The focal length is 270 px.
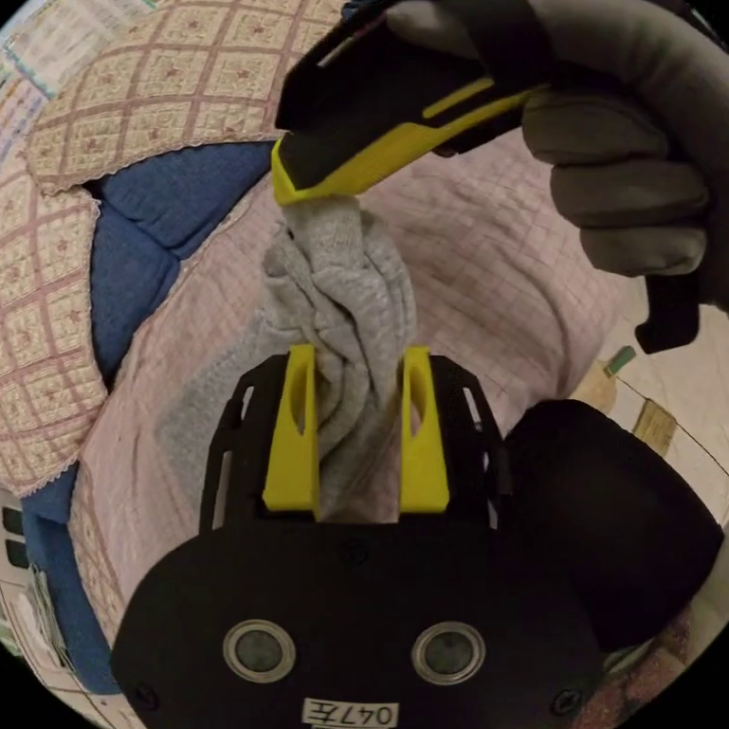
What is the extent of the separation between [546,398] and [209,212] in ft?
3.200

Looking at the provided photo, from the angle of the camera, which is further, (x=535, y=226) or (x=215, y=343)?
(x=215, y=343)

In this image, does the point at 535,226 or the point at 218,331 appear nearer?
the point at 535,226

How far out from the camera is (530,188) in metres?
0.379

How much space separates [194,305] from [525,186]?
79.9 centimetres

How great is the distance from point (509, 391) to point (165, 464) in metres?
0.674

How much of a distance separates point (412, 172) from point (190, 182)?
0.639 meters

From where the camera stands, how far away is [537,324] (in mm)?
331

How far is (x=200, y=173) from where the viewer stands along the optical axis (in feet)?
1.862

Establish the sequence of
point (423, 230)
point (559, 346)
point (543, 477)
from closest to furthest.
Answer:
point (543, 477)
point (559, 346)
point (423, 230)

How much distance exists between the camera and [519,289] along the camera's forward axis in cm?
34.5

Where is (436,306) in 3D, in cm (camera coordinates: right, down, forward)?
(10.6, -8.4, 37.7)

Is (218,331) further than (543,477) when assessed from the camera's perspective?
Yes

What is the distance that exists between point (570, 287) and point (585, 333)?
72 mm

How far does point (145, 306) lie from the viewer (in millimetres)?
666

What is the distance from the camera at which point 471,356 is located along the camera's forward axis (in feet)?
1.128

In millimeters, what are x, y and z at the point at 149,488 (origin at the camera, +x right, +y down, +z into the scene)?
(-500, 301, 465)

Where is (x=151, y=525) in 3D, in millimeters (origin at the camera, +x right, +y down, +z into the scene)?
(-493, 388, 436)

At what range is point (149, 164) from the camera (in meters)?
0.471

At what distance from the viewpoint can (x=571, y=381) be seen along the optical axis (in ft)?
1.070

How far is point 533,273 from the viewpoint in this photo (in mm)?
343

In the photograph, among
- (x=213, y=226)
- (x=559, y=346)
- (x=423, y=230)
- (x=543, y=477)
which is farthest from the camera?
(x=213, y=226)

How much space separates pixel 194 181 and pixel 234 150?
0.497ft
